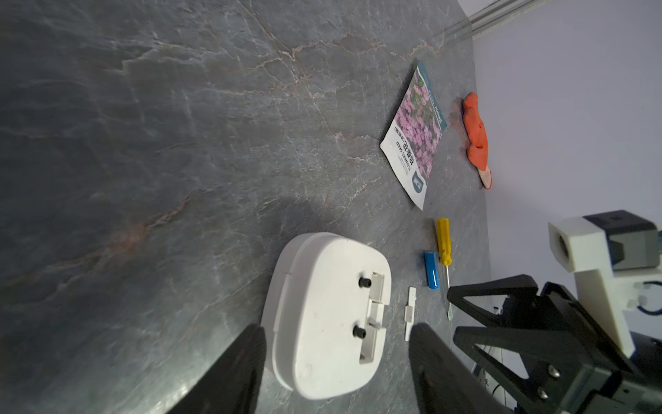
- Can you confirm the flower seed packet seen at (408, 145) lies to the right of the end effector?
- Yes.
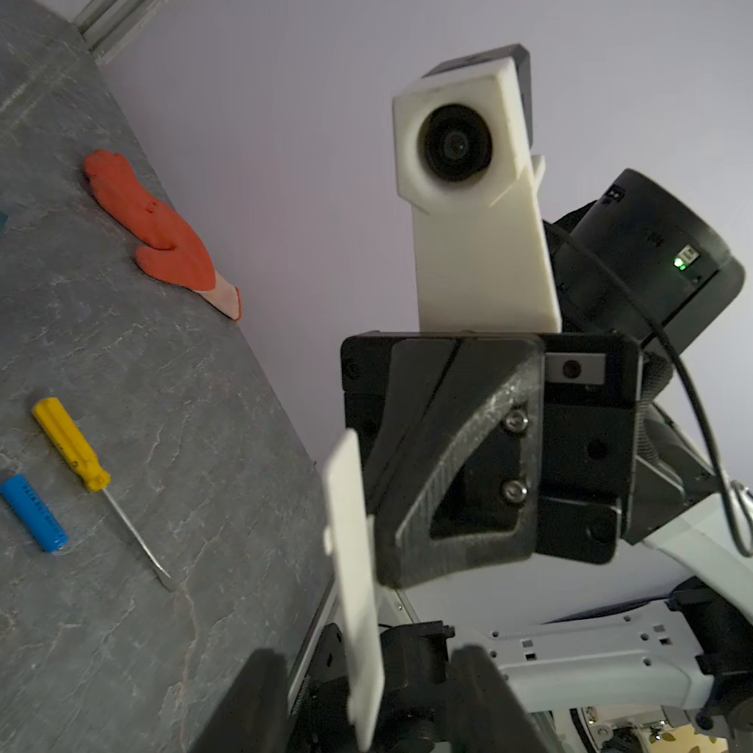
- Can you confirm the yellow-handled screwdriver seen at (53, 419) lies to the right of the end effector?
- No.
